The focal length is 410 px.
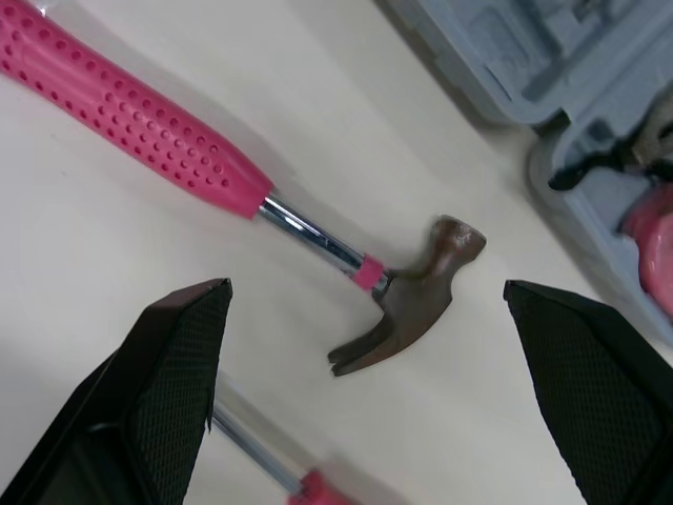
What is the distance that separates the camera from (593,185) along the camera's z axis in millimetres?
152

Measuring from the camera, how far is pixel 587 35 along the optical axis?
0.136 meters

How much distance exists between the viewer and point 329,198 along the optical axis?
148 mm

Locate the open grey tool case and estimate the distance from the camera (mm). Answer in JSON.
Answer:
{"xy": [526, 63], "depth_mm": 139}

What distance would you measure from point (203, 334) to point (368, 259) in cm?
7.9

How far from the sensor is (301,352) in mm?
156

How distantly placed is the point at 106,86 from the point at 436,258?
0.121 meters

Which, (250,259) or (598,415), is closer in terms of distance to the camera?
(598,415)

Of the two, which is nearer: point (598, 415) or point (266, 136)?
point (598, 415)

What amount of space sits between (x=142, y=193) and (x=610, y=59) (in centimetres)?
16.5

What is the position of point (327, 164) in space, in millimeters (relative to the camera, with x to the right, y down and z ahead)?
(-4, -32, 146)

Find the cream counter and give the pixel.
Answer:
(96, 233)

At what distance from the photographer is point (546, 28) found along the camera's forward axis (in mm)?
138

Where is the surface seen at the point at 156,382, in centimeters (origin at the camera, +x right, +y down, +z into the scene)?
(-2.7, 1.9, 6.1)

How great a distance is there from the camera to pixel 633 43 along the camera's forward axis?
0.140 m

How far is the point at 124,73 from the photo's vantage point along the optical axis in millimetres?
124

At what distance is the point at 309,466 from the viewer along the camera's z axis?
165 millimetres

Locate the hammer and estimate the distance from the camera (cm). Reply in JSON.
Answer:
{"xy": [237, 179], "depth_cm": 13.0}

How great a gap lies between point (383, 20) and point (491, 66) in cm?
4.0

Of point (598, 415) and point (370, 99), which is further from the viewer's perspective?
point (370, 99)
